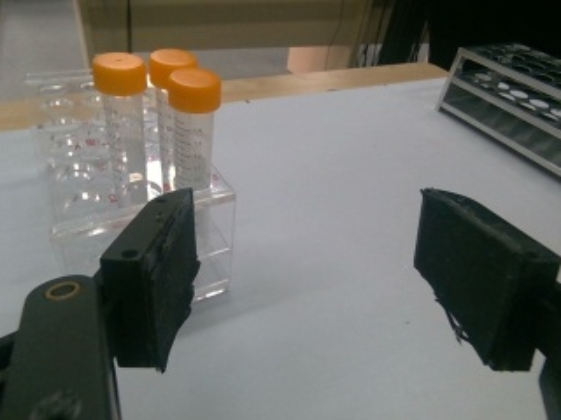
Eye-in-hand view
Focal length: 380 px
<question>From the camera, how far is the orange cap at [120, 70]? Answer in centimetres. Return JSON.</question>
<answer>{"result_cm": 15.0}</answer>
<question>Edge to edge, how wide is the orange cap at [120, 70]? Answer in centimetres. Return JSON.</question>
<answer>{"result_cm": 2.0}</answer>
